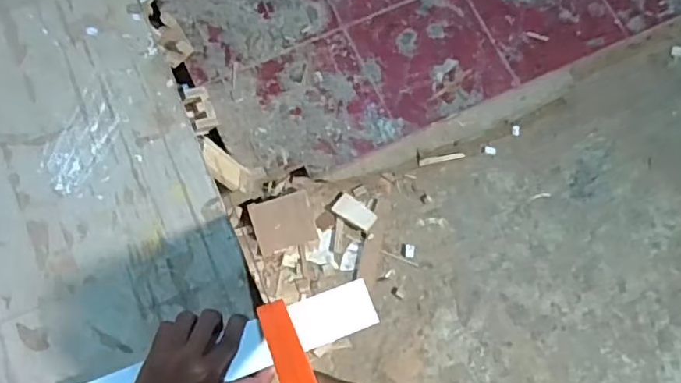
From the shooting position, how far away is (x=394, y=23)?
4.259 feet

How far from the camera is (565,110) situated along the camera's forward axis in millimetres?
1352

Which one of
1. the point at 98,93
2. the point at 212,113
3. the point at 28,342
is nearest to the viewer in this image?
the point at 28,342

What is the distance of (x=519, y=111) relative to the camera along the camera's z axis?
50.25 inches

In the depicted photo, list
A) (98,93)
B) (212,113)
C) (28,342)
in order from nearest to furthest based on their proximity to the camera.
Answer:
(28,342) → (98,93) → (212,113)

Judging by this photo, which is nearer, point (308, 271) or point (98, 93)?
point (98, 93)

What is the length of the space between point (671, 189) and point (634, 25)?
391 millimetres

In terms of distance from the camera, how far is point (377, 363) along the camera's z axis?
1.221 meters

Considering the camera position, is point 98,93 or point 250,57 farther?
point 250,57

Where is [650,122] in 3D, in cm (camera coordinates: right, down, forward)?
(74.3, -16.5, 135.0)

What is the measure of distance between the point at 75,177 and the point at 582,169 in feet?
3.695

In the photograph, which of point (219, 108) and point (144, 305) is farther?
point (219, 108)

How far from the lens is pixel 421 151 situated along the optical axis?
4.107ft

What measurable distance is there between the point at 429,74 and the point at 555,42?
29.3 centimetres

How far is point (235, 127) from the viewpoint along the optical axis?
1230 mm

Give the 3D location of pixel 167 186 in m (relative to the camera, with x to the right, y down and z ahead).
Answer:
(-0.181, -0.005, 0.601)

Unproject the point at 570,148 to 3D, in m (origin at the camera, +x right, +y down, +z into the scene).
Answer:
(0.548, -0.101, 1.345)

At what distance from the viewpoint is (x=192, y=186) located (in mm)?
600

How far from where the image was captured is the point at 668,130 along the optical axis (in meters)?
1.354

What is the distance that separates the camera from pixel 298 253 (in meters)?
1.261

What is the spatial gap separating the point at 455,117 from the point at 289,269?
0.495 metres

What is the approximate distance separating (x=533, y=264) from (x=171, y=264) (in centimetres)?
94.1

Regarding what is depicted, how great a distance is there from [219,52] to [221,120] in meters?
0.160
